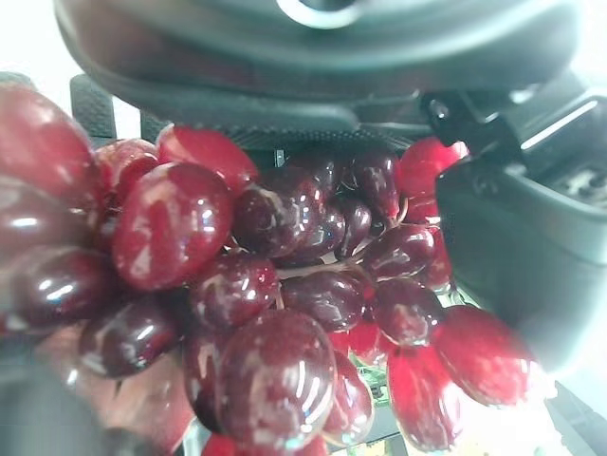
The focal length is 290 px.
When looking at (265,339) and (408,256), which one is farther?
(408,256)

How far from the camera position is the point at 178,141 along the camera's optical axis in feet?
0.225

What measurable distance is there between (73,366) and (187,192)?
0.046 m

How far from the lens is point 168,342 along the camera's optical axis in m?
0.068

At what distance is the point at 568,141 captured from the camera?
5.3cm

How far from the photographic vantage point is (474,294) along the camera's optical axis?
0.075 meters

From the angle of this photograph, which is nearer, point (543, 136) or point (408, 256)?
point (543, 136)

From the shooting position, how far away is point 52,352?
6.3 cm

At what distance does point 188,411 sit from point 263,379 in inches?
1.45

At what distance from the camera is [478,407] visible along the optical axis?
2.82 inches

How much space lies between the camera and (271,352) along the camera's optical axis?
6.1 cm

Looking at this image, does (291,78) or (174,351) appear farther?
(174,351)

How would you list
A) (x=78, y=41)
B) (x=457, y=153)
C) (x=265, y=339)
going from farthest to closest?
(x=457, y=153)
(x=265, y=339)
(x=78, y=41)

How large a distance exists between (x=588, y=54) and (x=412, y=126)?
0.032 meters

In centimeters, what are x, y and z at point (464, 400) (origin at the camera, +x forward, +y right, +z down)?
(7.3, 3.6, 4.1)

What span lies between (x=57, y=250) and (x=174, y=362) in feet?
0.121

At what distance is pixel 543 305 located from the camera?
0.061 metres

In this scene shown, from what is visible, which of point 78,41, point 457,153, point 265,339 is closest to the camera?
point 78,41

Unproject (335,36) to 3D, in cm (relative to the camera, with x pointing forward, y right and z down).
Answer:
(4.2, 0.2, -2.9)

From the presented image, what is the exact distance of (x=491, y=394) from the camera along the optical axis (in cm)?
6.6

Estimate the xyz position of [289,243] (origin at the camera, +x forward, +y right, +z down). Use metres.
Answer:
(0.071, -0.007, 0.002)

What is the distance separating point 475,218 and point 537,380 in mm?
39

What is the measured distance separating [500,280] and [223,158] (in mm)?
72
